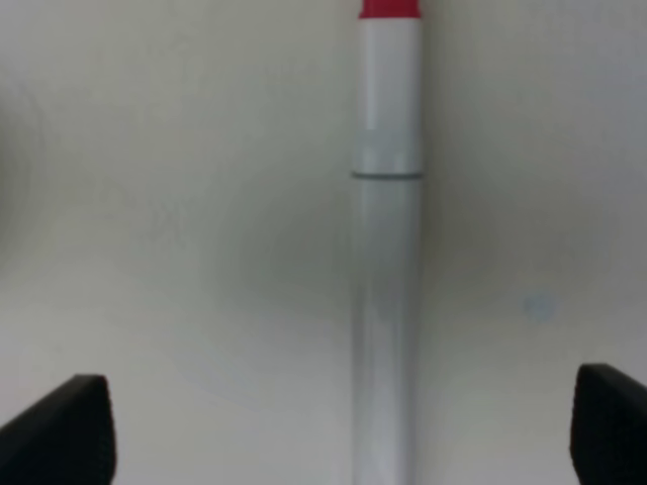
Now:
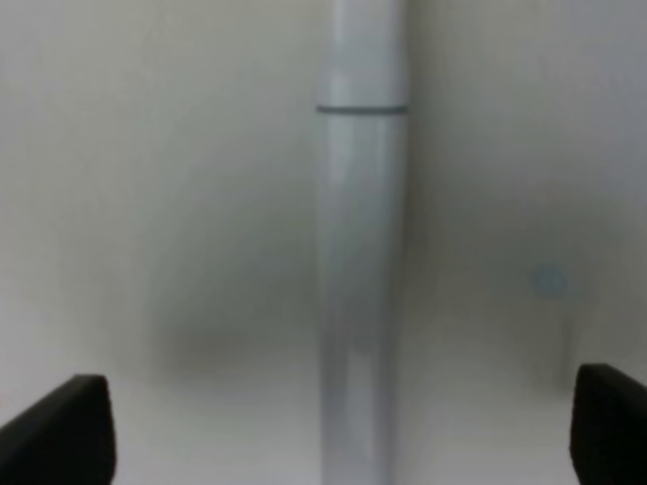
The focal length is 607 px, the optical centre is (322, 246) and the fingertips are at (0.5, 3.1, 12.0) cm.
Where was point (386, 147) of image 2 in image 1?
[406, 203]
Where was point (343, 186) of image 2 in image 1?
[371, 233]
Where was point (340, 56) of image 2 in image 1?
[369, 136]
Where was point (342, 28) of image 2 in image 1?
[371, 116]
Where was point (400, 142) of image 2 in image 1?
[417, 200]
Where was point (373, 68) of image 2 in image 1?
[395, 144]
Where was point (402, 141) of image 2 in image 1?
[418, 199]
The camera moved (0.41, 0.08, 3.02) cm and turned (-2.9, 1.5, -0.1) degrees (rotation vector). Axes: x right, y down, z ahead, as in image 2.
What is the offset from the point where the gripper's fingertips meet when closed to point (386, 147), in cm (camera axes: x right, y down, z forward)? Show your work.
Match in image 1: (406, 203)
Lens distortion: small
With the camera's turn undone = (406, 203) rotated by (2.9, -1.5, 0.1) degrees = (390, 172)
Parallax in y = 172 − 147 = 25 px
Pixels from centre = 172 − 246 = -74 px
Depth = (focal length × move down − pixels from centre × move ahead) / parallax = (607 × 0.08 − (-74) × 3.02) / 25 = (48.56 − (-223.48)) / 25 = 272.04 / 25 = 10.9 cm
Right of the camera = (x − centre x) × depth / focal length = (386 − 322) × 10.9 / 607 = 1.1 cm
Down from the camera = (y − centre y) × depth / focal length = (147 − 246) × 10.9 / 607 = -1.8 cm
Offset = (right, down, depth) − fingertips = (1.1, -1.8, 10.9) − (0.5, 3.1, 12.0) = (0.6, -4.9, -1.1) cm
Between the fingers? no
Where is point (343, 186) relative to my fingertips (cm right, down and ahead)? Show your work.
Match in image 1: (371, 233)
Lens distortion: small
With the camera's turn undone = (371, 233) rotated by (2.9, -1.5, 0.1) degrees = (355, 202)
Parallax in y = 202 − 186 = 16 px
Pixels from centre = 202 − 246 = -44 px
Depth = (focal length × move down − pixels from centre × move ahead) / parallax = (607 × 0.08 − (-44) × 3.02) / 16 = (48.56 − (-132.88)) / 16 = 181.44 / 16 = 11.3 cm
Right of the camera = (x − centre x) × depth / focal length = (343 − 322) × 11.3 / 607 = 0.4 cm
Down from the camera = (y − centre y) × depth / focal length = (186 − 246) × 11.3 / 607 = -1.1 cm
Offset = (right, down, depth) − fingertips = (0.4, -1.1, 11.3) − (0.5, 3.1, 12.0) = (-0.1, -4.2, -0.7) cm
Between the fingers? no
